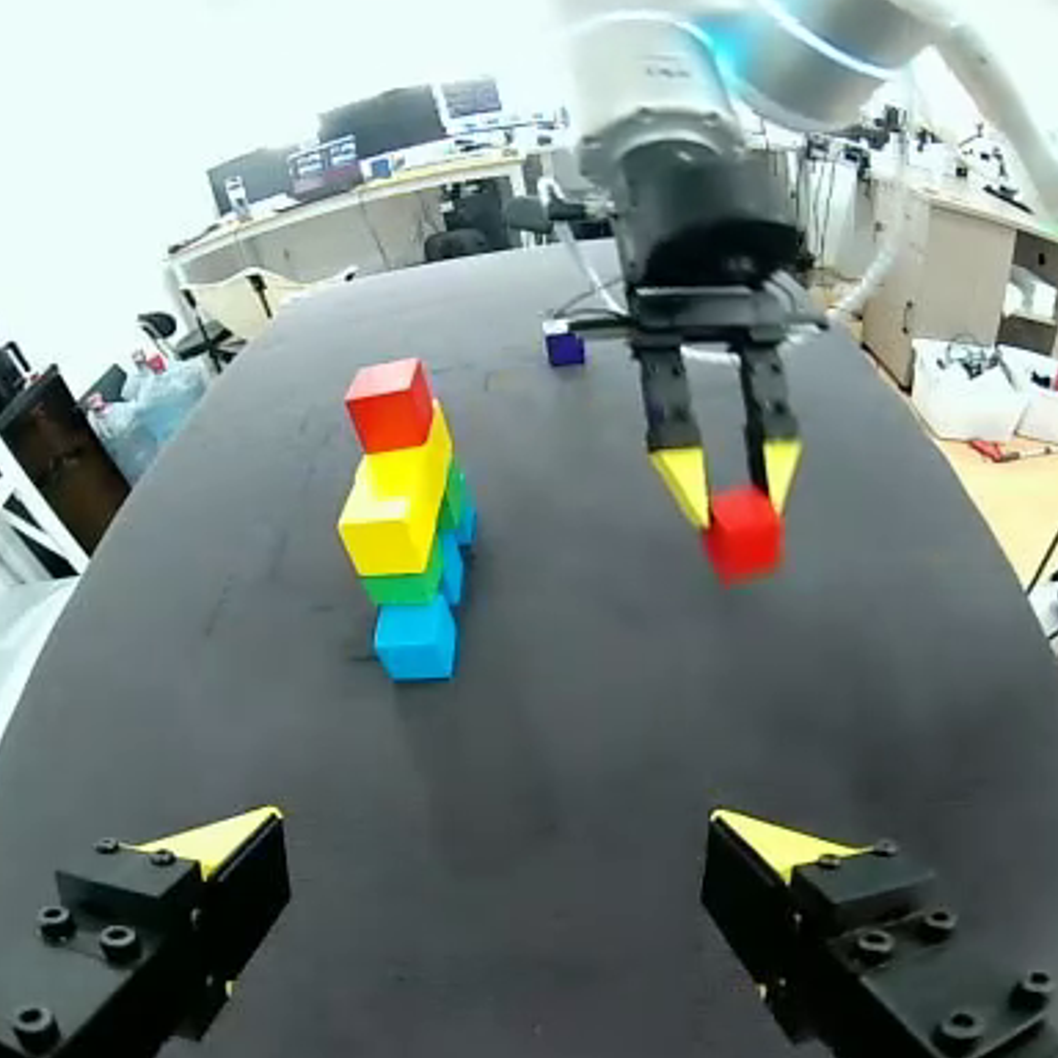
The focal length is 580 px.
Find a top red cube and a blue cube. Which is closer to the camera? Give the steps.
Top red cube: pixel (389, 400), depth ≈ 22.9 cm
Blue cube: pixel (414, 635), depth ≈ 25.9 cm
Compare the depths: 22.9 < 25.9
Answer: top red cube
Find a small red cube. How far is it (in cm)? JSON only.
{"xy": [745, 538], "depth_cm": 24.6}
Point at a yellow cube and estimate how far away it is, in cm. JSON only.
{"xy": [389, 519], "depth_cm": 22.1}
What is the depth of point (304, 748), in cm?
26.6
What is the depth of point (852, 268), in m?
1.889
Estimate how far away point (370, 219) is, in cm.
261.5
